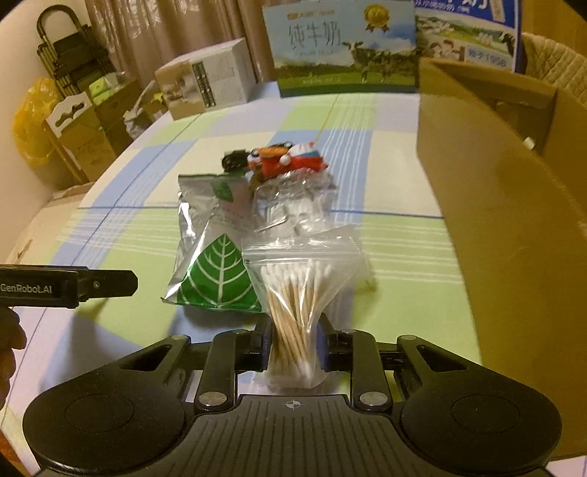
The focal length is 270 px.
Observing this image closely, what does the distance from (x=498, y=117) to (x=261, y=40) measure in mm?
1426

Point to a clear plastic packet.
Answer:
(293, 205)

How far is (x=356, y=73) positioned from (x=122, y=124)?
1046 millimetres

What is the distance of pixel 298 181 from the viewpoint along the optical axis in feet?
0.848

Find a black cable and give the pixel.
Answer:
(235, 160)

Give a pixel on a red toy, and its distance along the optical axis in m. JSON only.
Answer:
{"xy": [286, 162], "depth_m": 0.255}

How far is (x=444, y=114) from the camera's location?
0.183 meters

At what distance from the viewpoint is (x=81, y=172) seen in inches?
40.63

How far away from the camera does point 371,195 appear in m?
0.269

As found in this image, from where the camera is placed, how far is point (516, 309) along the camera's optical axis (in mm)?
109

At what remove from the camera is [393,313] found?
18.7cm

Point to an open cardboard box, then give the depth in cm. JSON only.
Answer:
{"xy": [514, 205], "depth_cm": 10.6}

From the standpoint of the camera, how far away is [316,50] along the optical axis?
0.394 metres

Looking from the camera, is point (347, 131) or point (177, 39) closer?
point (347, 131)

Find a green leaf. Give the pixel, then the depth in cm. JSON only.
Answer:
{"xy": [216, 257], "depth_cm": 20.4}

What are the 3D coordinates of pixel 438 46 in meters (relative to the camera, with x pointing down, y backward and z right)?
(-0.394, -0.352, 0.277)

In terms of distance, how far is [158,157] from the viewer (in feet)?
1.377

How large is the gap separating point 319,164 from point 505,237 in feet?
0.618

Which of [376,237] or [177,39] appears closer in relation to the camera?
[376,237]

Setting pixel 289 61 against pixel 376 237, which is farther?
pixel 289 61

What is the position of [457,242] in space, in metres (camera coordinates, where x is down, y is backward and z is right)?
(-0.010, -0.201, 0.138)

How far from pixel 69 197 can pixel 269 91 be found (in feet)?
4.014
